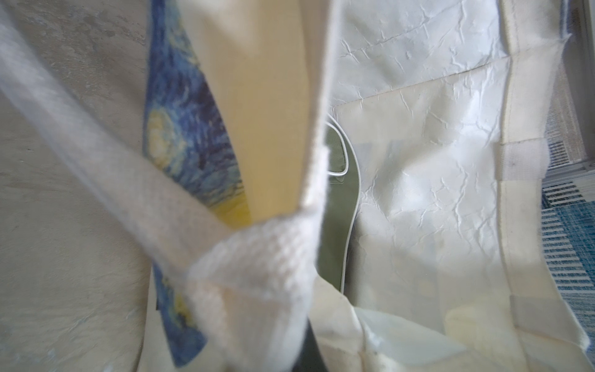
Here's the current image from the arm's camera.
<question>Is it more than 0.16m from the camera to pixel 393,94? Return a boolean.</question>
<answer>true</answer>
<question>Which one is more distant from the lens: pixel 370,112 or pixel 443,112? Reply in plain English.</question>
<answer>Pixel 370,112, I'd say.</answer>
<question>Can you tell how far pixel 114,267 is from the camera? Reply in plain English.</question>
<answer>Somewhere near 0.166m.</answer>
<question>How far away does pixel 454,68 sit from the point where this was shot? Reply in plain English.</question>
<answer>Close to 0.181m.</answer>
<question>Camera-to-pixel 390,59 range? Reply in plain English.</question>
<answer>I'd estimate 0.199m.</answer>
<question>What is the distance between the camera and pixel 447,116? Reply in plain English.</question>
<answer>That's 0.197m.</answer>
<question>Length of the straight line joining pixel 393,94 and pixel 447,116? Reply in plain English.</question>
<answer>It comes to 0.061m.</answer>
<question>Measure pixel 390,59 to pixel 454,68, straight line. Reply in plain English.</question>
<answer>Somewhere around 0.054m.</answer>
